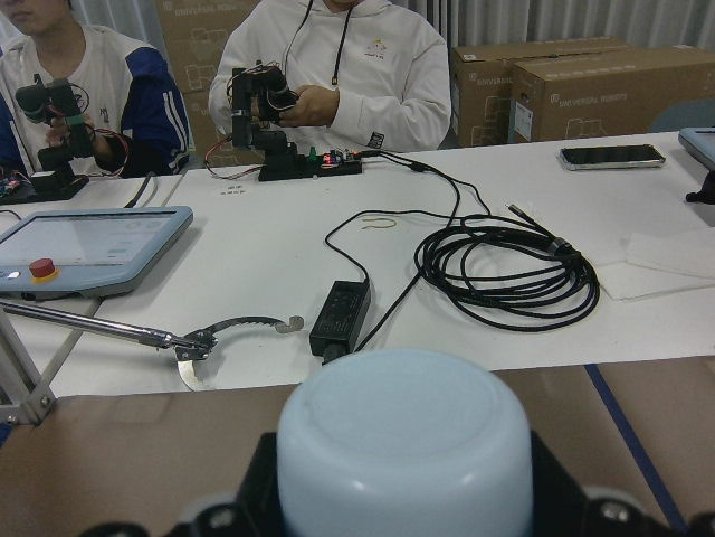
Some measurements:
Measured from the camera, the spot at 130,410 is 42.5 cm away.
A straight line from the spot at 142,408 to the spot at 130,410 would be 1.0 cm long.
The difference in camera distance, the spot at 603,371 minus the spot at 331,416, is 30.5 cm.
The spot at 142,408 lies at roughly 42.6 cm from the camera.
The spot at 297,65 appears at a camera distance of 124.7 cm.
The range from the camera to the spot at 101,90 is 125.8 cm.
The 3D distance between the spot at 101,90 and the spot at 603,371 comes to 129.1 cm.
distance from the spot at 331,416 to the spot at 676,165 is roughly 98.3 cm
